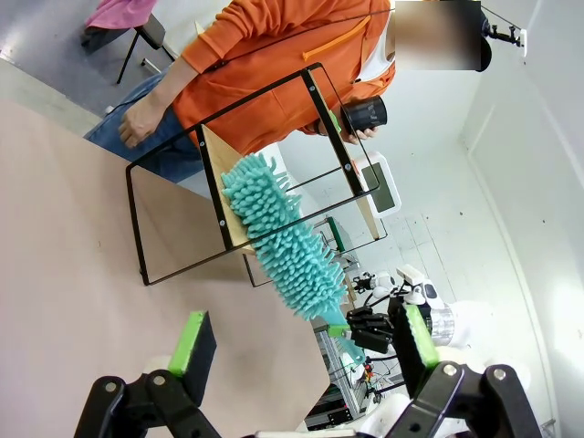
Input: i need the depth for the spot at pixel (144, 12)
[A] 123 cm [B] 205 cm
Output: A
Input: i need the depth for the spot at pixel (132, 393)
[A] 19 cm [B] 4 cm [C] 9 cm [D] 2 cm
Output: C
Input: i need the depth for the spot at pixel (74, 198)
[A] 76 cm [B] 18 cm [C] 37 cm
Output: C
Input: i need the depth for the spot at pixel (51, 359)
[A] 42 cm [B] 15 cm [C] 25 cm
Output: C
